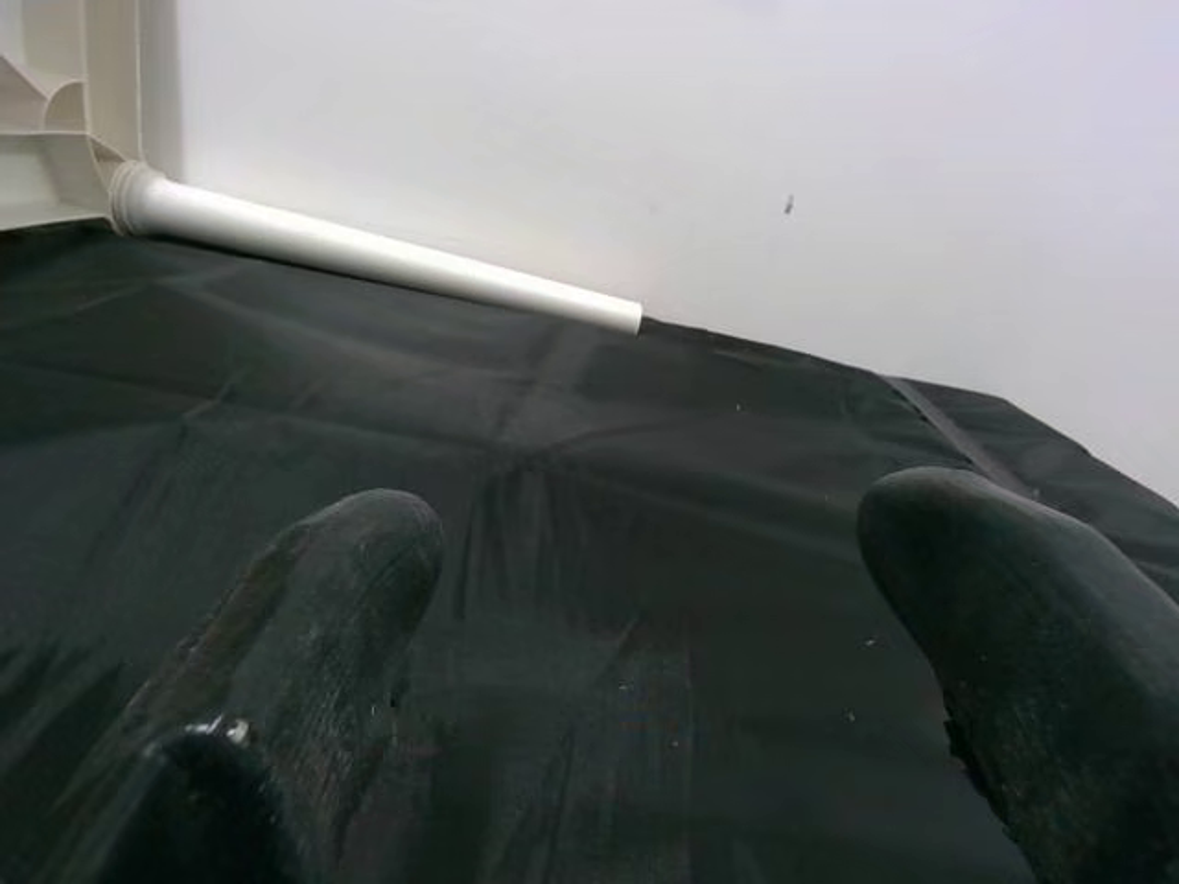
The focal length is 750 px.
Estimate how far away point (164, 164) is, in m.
0.564
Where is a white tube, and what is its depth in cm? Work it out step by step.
Position in the image: (150, 203)
Endpoints: (111, 193), (559, 282)
Apparent size = √((559 − 111)² + (282 − 193)²) = 457 px
Actual size ≈ 31.3 cm
Depth = focal length × actual size / apparent size = 750 × 31.3 / 457 = 51.4 cm
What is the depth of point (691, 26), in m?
0.534
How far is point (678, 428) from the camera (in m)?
0.419
